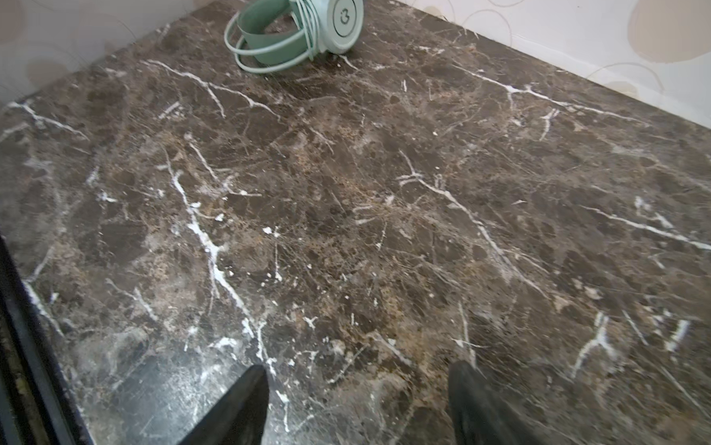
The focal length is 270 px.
How much further away from here is the spot at (162, 97) than the spot at (95, 415) (mm)? -> 197
What distance separates the spot at (392, 372) from the camera (mm)? -> 239
I'd like to know the distance between the spot at (95, 415) and the spot at (73, 417). (in mm) -> 20
camera to the spot at (357, 31) distance pls
(in mm) -> 447
Find the depth of the spot at (580, 325). (in mm) -> 249
